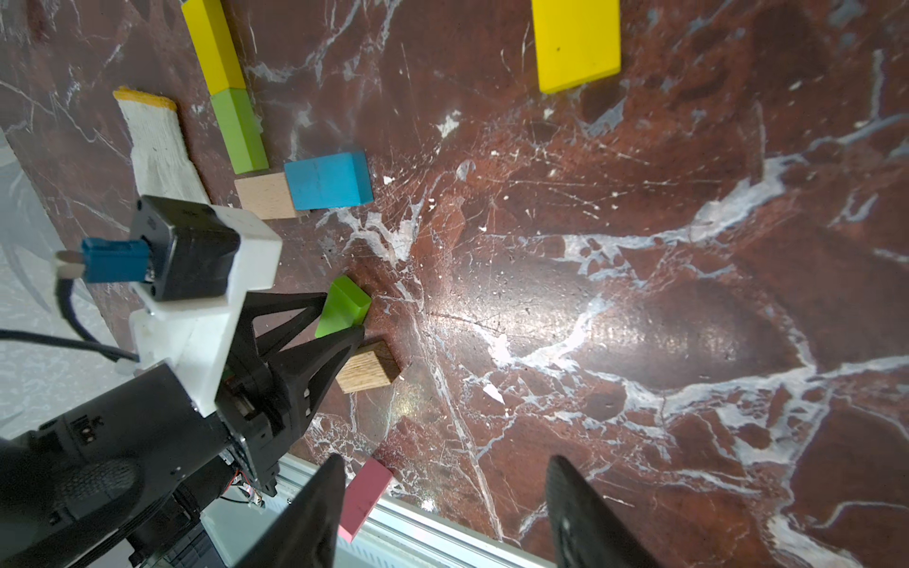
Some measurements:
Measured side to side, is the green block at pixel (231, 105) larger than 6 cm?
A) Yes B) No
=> B) No
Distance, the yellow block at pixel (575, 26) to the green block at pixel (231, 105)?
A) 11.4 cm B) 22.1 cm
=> B) 22.1 cm
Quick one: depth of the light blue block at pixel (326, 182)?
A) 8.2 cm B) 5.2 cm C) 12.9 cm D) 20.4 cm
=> D) 20.4 cm
